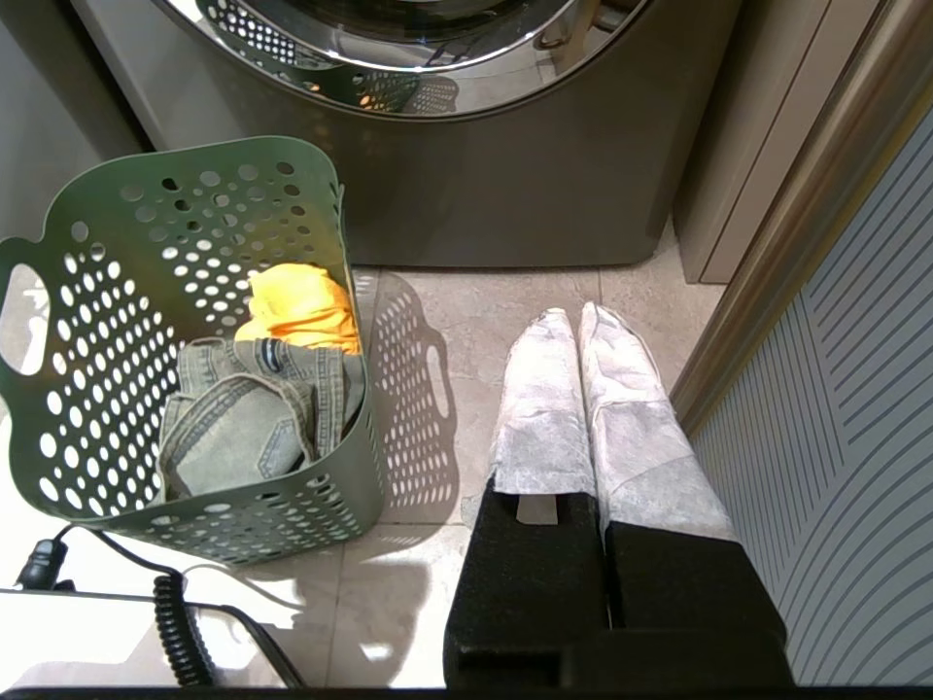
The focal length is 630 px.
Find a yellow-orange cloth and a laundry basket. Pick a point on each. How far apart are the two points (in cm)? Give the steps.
Yellow-orange cloth: at (298, 304), depth ≈ 75.3 cm
Laundry basket: at (168, 225), depth ≈ 69.6 cm
Offset in the image plane ≈ 15.3 cm
Depth offset = 75.3 - 69.6 = 5.7 cm
Total distance = √(offset in the image plane² + depth offset²) = √(15.3² + 5.7²) = 16.3 cm
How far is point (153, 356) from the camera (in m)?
0.71
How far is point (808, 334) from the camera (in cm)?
40.4
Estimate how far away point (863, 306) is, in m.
0.34
